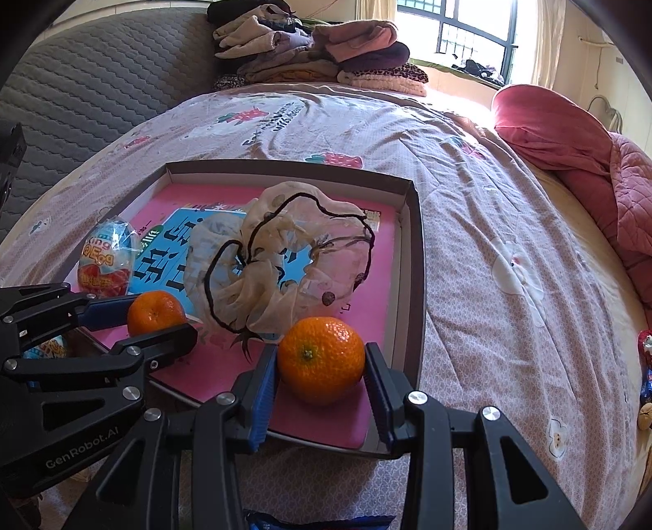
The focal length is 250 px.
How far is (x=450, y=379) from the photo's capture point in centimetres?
12.7

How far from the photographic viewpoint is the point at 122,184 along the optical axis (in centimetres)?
28.6

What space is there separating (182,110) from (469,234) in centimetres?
78.7

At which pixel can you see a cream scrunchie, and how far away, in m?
(280, 261), 0.133 m

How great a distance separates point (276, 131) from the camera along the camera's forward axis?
375 mm

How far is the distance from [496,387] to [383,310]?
0.093 metres

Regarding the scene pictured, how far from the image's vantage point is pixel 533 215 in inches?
10.27

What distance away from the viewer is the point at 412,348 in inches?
4.60

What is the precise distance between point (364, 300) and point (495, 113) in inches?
29.80

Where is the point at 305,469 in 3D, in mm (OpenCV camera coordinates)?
(-10, 100, 95)

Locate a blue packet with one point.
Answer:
(321, 524)

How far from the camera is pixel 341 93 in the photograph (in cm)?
59.1

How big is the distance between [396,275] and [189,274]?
0.443 ft

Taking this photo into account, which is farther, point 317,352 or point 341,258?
point 341,258

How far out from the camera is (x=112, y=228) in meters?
0.137

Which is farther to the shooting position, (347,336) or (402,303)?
(402,303)

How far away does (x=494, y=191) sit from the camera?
0.279 metres

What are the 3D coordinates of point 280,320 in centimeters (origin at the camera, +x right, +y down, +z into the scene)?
(-2.3, 2.8, 12.5)
